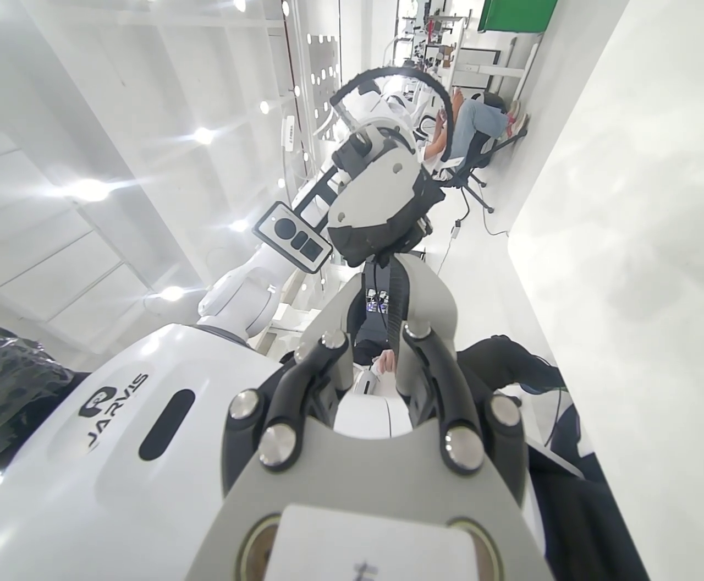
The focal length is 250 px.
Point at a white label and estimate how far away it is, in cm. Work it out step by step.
Pixel: (319, 543)
Edges: (275, 542), (472, 542)
Size in pixels = 472 − 275 = 197 px
Real size ≈ 3.6 cm
Depth = focal length × real size / size in pixels = 250 × 3.6 / 197 = 4.6 cm
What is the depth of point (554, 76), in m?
1.70
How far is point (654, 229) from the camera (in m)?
0.24
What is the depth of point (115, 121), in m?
2.89
